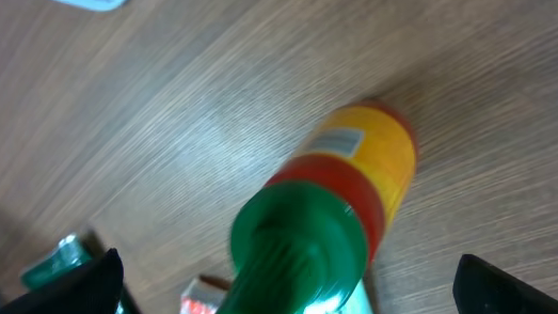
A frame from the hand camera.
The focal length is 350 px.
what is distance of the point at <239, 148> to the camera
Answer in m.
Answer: Somewhere near 0.278 metres.
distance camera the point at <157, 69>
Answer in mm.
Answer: It's 290 millimetres away.
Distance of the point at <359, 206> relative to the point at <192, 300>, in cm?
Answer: Straight line: 23.0 centimetres.
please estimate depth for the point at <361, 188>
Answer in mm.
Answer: It's roughly 138 millimetres from the lens.
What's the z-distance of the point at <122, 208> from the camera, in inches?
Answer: It's roughly 13.8 inches from the lens.
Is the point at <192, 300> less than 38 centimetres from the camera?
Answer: Yes
